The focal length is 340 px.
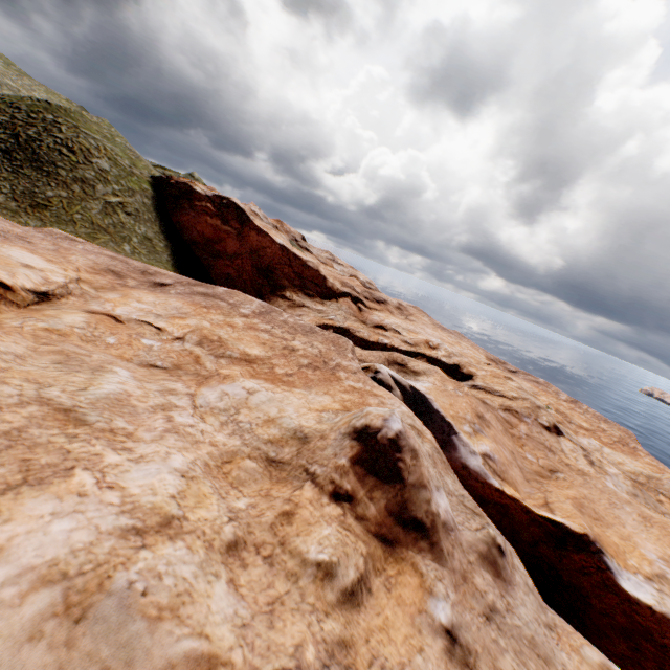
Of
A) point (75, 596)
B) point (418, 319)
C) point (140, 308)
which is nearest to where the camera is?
point (75, 596)

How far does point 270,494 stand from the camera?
1134 cm

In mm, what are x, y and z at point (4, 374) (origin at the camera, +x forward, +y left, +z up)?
(10508, 10360, -1231)

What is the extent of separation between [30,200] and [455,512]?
119ft

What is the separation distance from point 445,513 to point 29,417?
13916mm

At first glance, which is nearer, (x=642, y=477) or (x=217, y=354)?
(x=217, y=354)

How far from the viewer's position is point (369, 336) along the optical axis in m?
34.9

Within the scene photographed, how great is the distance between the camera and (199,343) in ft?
61.6

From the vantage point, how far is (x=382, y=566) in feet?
34.2

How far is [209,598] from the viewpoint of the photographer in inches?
291

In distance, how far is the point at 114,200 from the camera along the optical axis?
31.9 metres

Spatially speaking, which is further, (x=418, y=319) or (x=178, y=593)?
(x=418, y=319)

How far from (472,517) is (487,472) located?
5.23 metres

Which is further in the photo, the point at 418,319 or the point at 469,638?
the point at 418,319

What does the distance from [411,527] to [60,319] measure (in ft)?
57.8

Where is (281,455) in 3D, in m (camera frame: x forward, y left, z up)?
(13.00, 2.09, -4.69)

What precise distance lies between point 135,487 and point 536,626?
14.3 metres

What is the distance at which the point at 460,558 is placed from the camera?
11.7 metres

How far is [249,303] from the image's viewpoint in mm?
24766

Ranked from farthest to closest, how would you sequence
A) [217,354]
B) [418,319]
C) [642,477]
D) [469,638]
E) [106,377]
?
[418,319] > [642,477] > [217,354] > [106,377] > [469,638]

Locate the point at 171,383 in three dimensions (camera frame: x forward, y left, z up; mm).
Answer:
(14789, 7233, -2149)

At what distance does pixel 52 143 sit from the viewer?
1199 inches

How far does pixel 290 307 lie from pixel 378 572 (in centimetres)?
2909
